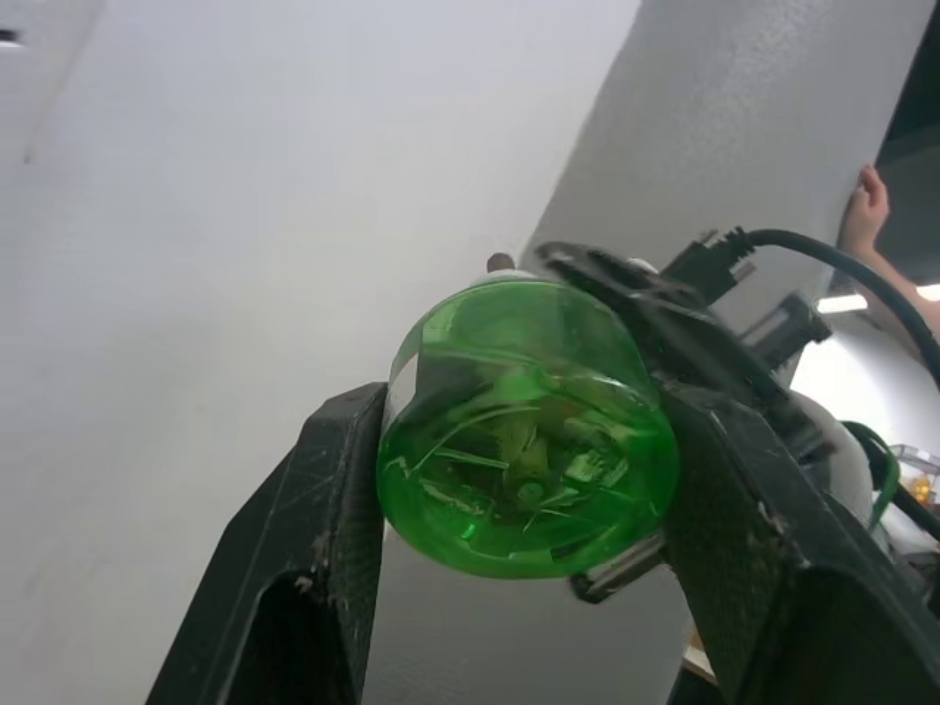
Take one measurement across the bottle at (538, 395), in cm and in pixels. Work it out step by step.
Physical size ≈ 4.8 cm
Edges: (508, 579), (558, 282)
Apparent size = sqrt((558 - 508)^2 + (579 - 282)^2) = 301 px
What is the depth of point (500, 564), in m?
0.086
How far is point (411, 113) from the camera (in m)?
0.335
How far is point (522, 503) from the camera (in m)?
0.082
